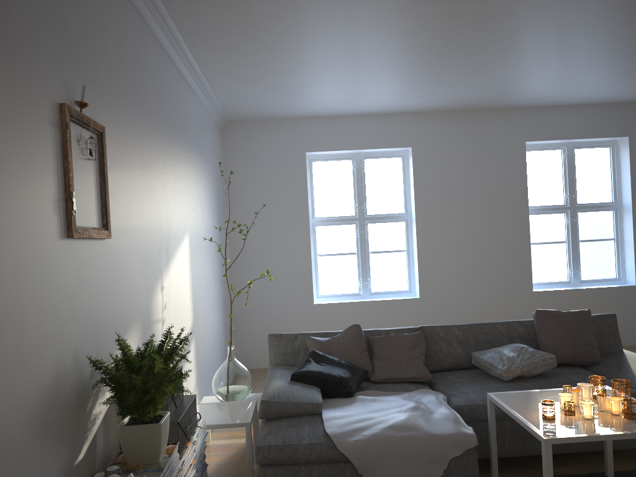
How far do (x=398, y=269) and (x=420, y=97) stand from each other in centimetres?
201

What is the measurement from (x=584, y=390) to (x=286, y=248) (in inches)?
158

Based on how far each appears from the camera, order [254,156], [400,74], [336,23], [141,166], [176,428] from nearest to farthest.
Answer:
[176,428], [141,166], [336,23], [400,74], [254,156]

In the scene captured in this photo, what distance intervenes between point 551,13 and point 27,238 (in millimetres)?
3416

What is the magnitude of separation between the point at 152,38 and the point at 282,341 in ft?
7.06

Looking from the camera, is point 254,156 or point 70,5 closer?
point 70,5

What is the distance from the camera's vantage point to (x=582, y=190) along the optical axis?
21.5 feet

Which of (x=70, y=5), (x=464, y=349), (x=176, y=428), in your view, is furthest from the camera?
(x=464, y=349)

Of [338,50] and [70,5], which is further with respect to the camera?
[338,50]

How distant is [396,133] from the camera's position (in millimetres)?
6230

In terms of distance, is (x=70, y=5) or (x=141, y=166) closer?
(x=70, y=5)

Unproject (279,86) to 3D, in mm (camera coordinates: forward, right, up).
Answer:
(4909, -346, 1431)

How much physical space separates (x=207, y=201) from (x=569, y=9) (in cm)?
317

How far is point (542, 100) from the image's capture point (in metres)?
5.99

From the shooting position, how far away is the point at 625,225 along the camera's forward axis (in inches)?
255

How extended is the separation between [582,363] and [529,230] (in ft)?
9.05

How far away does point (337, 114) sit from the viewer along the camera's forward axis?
6.11m

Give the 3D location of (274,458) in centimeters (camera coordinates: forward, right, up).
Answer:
(264, -21, -101)

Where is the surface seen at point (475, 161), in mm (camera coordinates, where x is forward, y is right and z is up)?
(6266, 1791, 979)

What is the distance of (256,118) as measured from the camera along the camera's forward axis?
6.08 meters

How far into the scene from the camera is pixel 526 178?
629 cm

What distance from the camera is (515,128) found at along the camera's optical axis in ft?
20.6

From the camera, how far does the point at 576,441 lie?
7.64 ft
